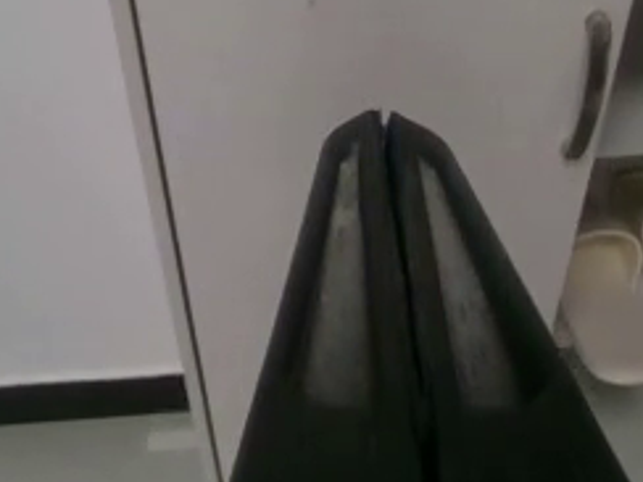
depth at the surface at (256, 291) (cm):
55.3
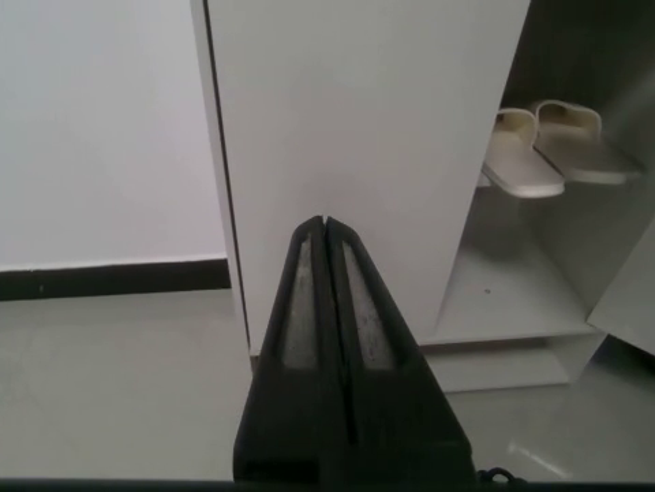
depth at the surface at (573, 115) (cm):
61.7
